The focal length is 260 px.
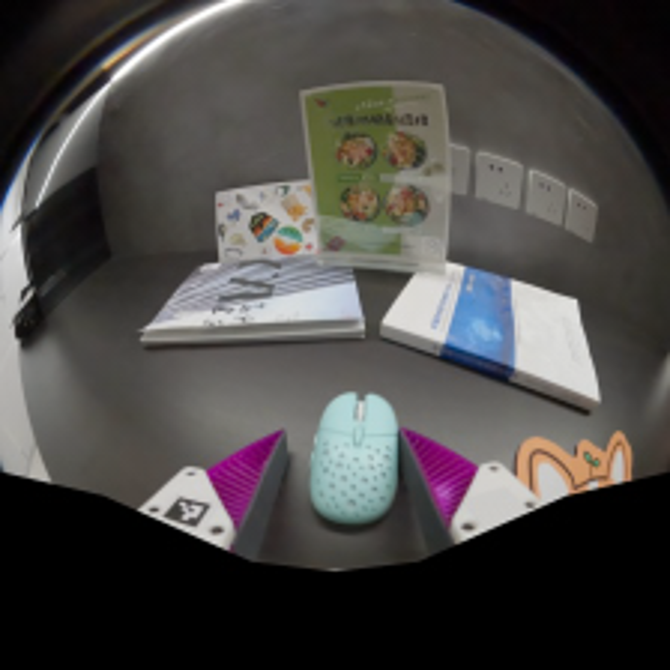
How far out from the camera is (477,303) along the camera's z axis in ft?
1.024

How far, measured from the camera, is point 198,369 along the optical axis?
10.41 inches

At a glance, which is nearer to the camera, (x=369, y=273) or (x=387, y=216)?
(x=387, y=216)

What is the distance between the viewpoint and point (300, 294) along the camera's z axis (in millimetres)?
358

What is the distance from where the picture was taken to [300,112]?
340 mm

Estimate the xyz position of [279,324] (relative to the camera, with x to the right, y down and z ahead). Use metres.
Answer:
(-0.064, -0.011, 0.294)

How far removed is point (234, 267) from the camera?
1.466 ft

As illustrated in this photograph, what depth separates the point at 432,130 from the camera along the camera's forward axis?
0.843 ft

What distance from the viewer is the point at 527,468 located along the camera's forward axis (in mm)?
153

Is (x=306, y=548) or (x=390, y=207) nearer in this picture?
(x=306, y=548)

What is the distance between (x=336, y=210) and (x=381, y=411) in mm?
326

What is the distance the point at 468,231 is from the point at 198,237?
0.606m

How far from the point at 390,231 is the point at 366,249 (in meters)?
0.050

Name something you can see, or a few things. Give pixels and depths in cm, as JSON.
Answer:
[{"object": "grey desk", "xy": [300, 375], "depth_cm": 25.8}, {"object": "blue-and-white book", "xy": [495, 324], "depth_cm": 27.8}, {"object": "striped book", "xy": [255, 300], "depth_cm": 34.7}, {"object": "upright illustrated green-and-white booklet", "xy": [378, 171], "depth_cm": 32.3}]

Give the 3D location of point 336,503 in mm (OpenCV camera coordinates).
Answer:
(1, 93, 121)

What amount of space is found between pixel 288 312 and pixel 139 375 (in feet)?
0.698

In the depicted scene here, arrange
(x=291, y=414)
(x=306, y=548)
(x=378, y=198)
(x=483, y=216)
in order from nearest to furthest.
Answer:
(x=306, y=548) → (x=291, y=414) → (x=378, y=198) → (x=483, y=216)

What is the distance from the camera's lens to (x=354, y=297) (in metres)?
0.348
